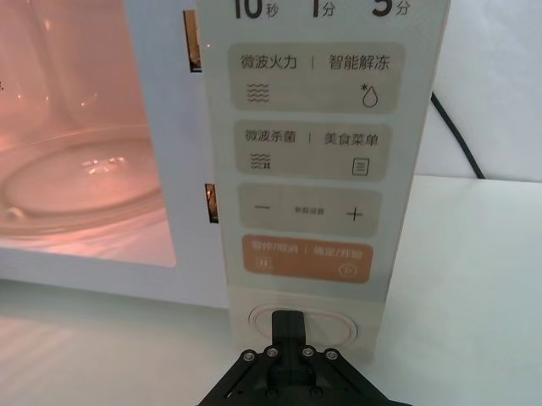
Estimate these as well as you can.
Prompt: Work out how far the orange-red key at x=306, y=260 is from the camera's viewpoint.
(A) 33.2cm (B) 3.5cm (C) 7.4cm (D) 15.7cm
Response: (D) 15.7cm

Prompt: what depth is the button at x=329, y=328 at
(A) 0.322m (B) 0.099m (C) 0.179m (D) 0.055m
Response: (C) 0.179m

